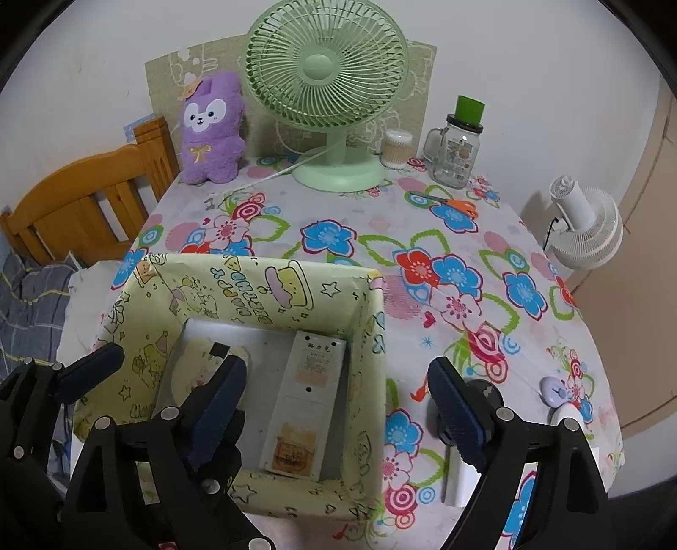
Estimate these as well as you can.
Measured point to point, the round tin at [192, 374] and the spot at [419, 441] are 20.5 centimeters apart.
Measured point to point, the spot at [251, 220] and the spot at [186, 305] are 17.8 centimeters apart.
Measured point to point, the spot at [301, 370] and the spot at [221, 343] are 8.2 centimeters apart.
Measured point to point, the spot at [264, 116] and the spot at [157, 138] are 23.2 centimeters apart.
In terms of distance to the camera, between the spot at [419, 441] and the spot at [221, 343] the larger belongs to the spot at [221, 343].
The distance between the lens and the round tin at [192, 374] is 19.5 centimeters.
